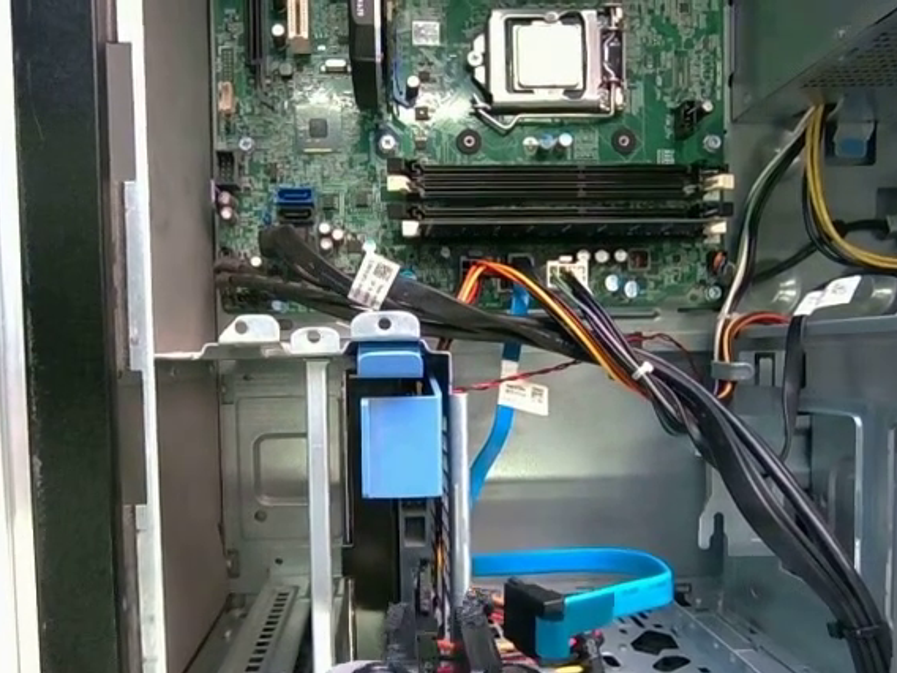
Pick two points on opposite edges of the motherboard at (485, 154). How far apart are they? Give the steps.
True size ≈ 24.1 cm
Edges: (215, 154), (724, 154)
Size in pixels = 724 - 215 = 509 px
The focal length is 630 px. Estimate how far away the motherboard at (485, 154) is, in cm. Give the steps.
Distance from the camera = focal length * true size / size in pixels = 630 * 24.1 / 509 = 29.8 cm
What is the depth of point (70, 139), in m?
0.138
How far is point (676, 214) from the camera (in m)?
0.294
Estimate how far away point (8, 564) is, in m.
0.143
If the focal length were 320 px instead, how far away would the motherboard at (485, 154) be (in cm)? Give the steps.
Distance from the camera = focal length * true size / size in pixels = 320 * 24.1 / 509 = 15.2 cm
